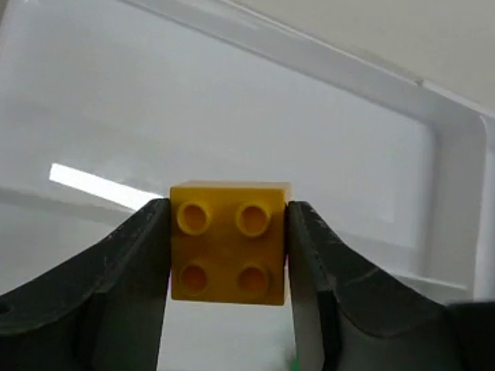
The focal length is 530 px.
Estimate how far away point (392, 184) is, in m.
0.317
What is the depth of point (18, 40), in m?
0.224
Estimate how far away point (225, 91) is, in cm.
26.9
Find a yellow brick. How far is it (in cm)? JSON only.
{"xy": [227, 264], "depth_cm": 14.0}
